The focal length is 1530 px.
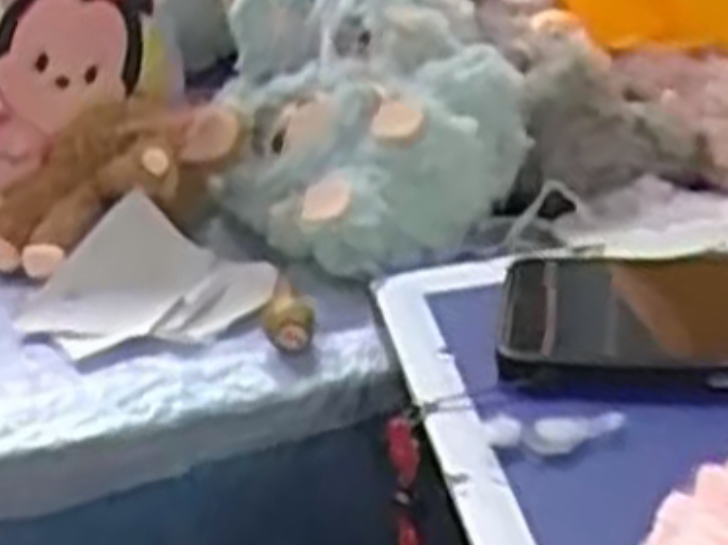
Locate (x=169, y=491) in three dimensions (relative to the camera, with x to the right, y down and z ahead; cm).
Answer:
(-7.8, 8.8, 61.3)

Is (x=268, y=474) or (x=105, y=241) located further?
(x=105, y=241)

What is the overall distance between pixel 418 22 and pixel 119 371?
0.22m

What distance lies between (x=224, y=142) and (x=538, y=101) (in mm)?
148

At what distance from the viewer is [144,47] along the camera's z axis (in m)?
0.74

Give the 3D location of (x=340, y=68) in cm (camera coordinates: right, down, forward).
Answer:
(-1.1, -9.8, 74.0)

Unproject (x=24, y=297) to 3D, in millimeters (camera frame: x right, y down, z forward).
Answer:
(-151, 11, 675)

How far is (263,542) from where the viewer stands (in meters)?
0.63

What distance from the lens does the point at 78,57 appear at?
73.0 centimetres

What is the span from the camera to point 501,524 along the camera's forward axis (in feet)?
1.61

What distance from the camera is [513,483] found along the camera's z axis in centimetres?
50.8

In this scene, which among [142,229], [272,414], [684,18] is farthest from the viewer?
[684,18]

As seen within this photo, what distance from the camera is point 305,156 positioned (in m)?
0.68

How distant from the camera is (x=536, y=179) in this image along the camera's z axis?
27.73 inches

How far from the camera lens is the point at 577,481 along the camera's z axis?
50.2 centimetres

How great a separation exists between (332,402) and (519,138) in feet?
0.53

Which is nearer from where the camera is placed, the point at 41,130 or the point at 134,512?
the point at 134,512

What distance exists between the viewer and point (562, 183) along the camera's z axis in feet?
2.28

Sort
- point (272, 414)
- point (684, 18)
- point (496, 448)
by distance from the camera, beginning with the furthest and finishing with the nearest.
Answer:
point (684, 18) > point (272, 414) > point (496, 448)

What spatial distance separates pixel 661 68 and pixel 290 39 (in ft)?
0.62

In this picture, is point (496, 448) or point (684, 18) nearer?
point (496, 448)

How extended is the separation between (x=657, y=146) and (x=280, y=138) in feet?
0.57

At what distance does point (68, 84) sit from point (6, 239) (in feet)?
0.28
